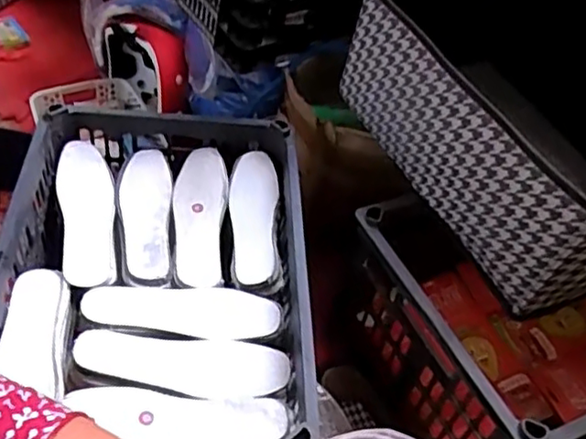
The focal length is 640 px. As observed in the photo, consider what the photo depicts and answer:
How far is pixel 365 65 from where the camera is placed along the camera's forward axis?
841 mm

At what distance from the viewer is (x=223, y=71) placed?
3.490 feet

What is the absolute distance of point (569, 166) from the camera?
1.071m

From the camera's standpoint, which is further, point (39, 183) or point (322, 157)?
point (322, 157)

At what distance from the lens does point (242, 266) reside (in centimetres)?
77.8

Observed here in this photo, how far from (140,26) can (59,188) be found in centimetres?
43.3

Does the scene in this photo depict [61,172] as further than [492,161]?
Yes

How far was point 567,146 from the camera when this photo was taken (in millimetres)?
1059

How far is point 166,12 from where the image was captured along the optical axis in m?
1.165

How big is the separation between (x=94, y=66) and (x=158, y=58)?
0.266m

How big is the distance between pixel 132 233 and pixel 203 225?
0.093 metres

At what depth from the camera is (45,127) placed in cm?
82.2

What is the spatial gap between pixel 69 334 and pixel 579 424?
0.534 meters

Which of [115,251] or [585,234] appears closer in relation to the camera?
[585,234]

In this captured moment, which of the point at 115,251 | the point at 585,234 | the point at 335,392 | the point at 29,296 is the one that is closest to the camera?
the point at 585,234

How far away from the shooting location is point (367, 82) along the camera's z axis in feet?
2.779

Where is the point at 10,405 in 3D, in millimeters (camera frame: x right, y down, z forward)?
(-130, 86, 287)

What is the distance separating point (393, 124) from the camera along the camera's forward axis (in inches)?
32.34

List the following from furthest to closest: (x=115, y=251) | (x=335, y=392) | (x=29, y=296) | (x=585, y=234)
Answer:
1. (x=335, y=392)
2. (x=115, y=251)
3. (x=29, y=296)
4. (x=585, y=234)

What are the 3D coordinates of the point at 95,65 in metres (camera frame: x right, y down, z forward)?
(-0.412, -0.323, 1.314)

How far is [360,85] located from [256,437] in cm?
47.6

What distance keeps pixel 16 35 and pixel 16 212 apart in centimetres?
83.6

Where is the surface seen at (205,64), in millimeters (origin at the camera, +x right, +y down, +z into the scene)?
(-145, -257, 1052)
